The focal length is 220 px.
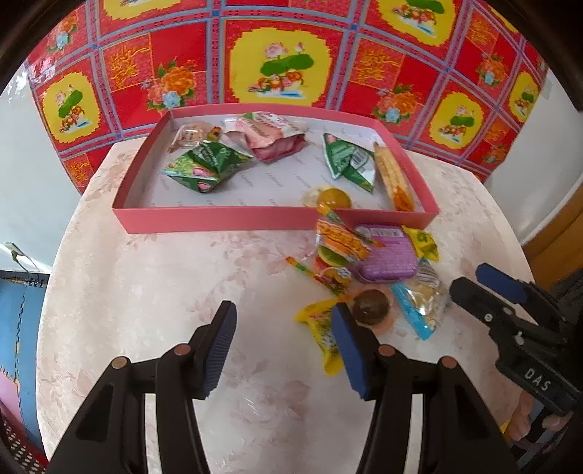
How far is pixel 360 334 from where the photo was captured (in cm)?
8.7

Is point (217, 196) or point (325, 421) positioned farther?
point (217, 196)

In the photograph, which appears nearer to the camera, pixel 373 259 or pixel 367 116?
pixel 373 259

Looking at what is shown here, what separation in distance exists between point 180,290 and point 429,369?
14.8 centimetres

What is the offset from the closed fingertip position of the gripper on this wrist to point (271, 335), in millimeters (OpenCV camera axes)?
(-6, 19, 0)

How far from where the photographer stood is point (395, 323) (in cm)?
14.3

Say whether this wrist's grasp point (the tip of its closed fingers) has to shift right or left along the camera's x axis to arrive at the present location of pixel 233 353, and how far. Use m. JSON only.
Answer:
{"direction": "left", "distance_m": 0.030}

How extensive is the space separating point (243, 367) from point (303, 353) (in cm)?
3.8

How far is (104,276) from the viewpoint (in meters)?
0.13

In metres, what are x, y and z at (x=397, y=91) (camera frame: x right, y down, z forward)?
(0.152, -0.207, 0.211)

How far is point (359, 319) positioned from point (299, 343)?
4.3 cm

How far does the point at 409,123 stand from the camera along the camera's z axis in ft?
0.83

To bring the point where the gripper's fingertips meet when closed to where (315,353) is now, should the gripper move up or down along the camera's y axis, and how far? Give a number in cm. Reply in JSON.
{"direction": "down", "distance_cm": 3.1}

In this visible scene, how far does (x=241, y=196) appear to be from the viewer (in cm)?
18.5

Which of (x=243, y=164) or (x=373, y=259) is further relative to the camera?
(x=243, y=164)

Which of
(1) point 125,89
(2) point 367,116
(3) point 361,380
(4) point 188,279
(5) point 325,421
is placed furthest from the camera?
(2) point 367,116

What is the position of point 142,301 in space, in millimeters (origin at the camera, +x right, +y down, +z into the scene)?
(-97, 37, 129)

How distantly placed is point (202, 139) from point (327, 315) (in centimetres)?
20.4

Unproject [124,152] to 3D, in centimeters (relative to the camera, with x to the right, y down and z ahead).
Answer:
(-19.5, -12.0, 20.7)

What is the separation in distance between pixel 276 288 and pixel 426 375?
0.11 meters

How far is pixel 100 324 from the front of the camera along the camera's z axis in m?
0.11

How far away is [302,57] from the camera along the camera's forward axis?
0.586 ft

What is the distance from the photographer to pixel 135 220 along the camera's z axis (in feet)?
0.45

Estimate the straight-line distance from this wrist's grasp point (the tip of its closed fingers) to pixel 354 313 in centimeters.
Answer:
4.9

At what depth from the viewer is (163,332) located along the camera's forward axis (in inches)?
4.78

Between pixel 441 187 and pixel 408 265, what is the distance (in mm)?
187

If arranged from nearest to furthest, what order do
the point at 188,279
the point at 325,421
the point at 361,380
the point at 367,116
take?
the point at 361,380 → the point at 325,421 → the point at 188,279 → the point at 367,116
